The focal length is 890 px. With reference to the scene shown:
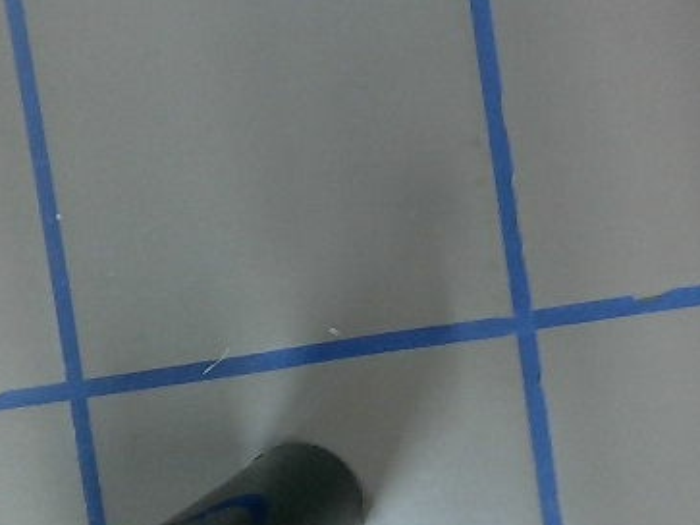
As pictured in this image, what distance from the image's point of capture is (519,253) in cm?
43.8

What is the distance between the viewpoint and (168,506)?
48.3cm

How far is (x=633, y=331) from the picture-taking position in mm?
428

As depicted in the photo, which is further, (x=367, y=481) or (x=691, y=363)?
(x=367, y=481)

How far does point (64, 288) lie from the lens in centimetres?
49.0

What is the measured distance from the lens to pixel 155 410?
0.482 metres

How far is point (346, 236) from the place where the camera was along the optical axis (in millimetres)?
456

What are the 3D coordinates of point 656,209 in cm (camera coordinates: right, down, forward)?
(14.9, -2.6, 42.3)

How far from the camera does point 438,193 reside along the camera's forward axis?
0.445 metres

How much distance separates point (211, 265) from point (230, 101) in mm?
85

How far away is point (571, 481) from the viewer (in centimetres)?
43.7

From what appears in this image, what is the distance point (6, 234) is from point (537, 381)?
0.959 feet

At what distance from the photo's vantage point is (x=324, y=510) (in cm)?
40.0

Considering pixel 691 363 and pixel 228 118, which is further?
pixel 228 118

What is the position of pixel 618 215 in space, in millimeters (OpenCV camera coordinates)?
(131, -23, 427)

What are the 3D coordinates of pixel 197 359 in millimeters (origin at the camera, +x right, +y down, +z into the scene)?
(-79, 51, 476)

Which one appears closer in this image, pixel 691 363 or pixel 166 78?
pixel 691 363

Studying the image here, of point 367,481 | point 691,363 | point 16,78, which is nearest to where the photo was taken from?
point 691,363

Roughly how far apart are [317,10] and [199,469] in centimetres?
24.6

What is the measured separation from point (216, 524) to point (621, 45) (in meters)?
0.285

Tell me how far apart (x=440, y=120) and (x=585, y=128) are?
7.1 centimetres

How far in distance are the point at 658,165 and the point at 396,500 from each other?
0.701ft

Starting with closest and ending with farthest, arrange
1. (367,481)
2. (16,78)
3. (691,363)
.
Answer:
(691,363), (367,481), (16,78)
